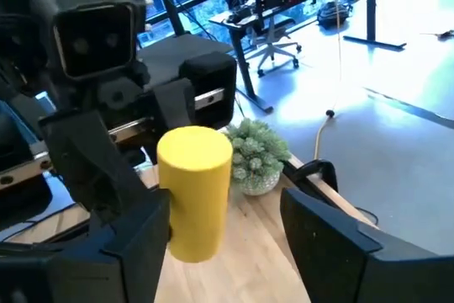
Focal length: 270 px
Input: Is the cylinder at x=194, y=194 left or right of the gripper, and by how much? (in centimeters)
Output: Should be 1.4cm to the left.
